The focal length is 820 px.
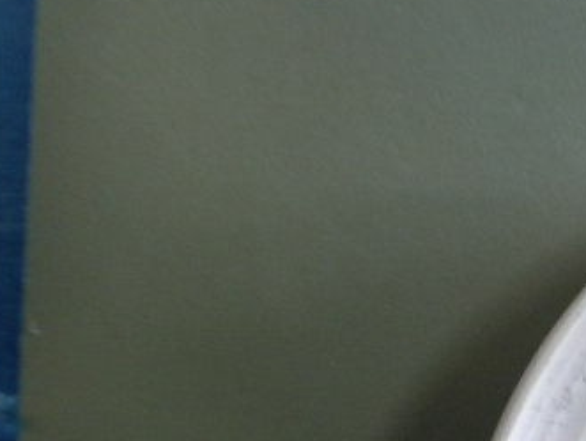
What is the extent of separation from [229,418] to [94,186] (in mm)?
63

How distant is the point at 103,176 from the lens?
0.635 ft

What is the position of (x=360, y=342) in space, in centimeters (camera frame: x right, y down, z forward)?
(1.6, 3.0, 19.9)

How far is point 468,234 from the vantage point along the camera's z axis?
20.0 centimetres

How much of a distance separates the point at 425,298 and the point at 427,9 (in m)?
0.070

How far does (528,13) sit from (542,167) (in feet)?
0.125

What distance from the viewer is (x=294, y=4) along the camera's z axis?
19.5 centimetres

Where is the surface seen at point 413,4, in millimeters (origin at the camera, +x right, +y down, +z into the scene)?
(29, -52, 197)

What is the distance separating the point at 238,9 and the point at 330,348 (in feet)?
0.274

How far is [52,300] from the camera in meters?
0.194

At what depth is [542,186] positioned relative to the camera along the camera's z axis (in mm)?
201

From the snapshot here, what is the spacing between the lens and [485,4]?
0.198m

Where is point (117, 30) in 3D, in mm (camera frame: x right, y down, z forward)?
(-41, -44, 193)

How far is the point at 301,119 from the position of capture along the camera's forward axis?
0.196m

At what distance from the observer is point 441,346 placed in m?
0.200

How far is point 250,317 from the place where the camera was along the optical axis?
0.197 m

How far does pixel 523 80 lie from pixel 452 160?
27mm
